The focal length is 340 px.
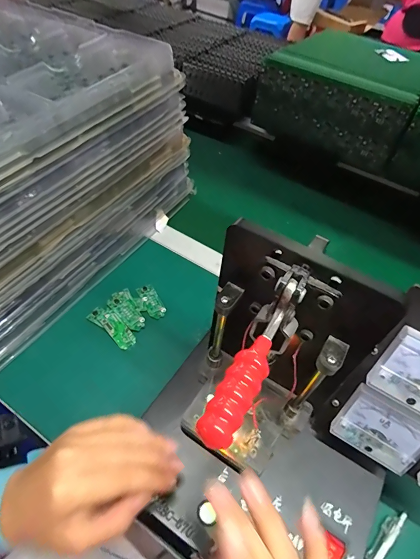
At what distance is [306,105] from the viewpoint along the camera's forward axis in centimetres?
70.4

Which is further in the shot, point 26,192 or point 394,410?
point 26,192

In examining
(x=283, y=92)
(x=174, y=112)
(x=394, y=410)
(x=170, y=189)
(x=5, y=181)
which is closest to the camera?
(x=394, y=410)

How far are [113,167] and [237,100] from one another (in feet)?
1.60

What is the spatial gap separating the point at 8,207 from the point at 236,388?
0.29 metres

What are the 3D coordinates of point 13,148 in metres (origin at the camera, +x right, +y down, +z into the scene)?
(-0.182, -0.122, 0.317)

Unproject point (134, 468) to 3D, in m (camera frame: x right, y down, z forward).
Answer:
(-0.054, 0.136, 0.246)

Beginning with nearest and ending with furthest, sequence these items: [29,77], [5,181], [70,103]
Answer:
[5,181], [70,103], [29,77]

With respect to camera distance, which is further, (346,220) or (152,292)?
(346,220)

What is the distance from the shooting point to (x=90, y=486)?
0.760ft

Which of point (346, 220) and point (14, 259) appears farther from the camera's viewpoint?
point (346, 220)

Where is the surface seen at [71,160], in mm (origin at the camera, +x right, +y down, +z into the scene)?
(-148, -128, 367)

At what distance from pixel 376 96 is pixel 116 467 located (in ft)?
2.31

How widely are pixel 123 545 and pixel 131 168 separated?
0.46 meters

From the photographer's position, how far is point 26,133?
32.2cm

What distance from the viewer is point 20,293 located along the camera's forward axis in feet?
1.29

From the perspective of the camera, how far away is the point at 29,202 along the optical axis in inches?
13.72

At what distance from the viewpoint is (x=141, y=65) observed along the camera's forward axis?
0.41m

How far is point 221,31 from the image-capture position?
0.95m

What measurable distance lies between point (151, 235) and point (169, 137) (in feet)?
0.51

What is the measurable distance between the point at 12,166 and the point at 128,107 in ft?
0.51

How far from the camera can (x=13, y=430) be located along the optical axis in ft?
1.01

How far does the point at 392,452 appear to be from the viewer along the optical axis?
28.3 centimetres
